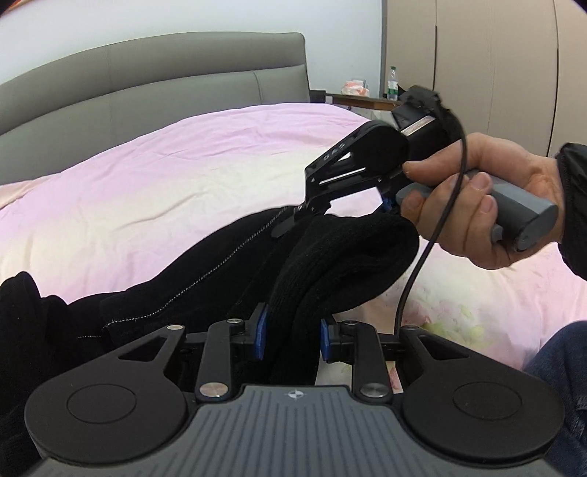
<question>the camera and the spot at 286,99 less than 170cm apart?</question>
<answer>Yes</answer>
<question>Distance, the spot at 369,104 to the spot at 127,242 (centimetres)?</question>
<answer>135.1cm</answer>
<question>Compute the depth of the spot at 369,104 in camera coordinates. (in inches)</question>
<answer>50.5in</answer>
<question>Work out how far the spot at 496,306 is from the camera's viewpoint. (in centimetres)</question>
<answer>24.3cm</answer>
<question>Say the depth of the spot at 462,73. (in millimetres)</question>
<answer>1185mm</answer>
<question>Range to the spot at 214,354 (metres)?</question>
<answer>0.076m</answer>
